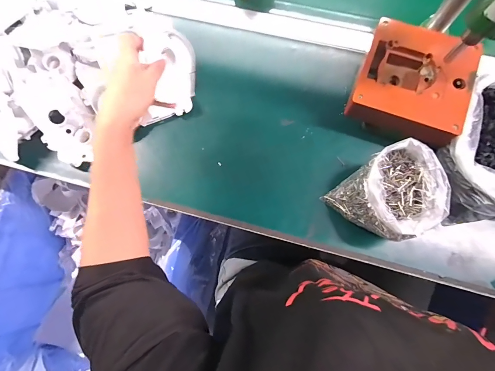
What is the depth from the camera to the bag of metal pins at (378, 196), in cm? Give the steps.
Opposite edges: (346, 219), (431, 149)
Real span across the line of sight ≈ 15.6 cm
Span in pixels = √((431 − 346)² + (219 − 149)²) = 110 px
Focal length ≈ 280 px
Distance from the camera = focal length × real span / span in pixels = 280 × 15.6 / 110 = 39.7 cm
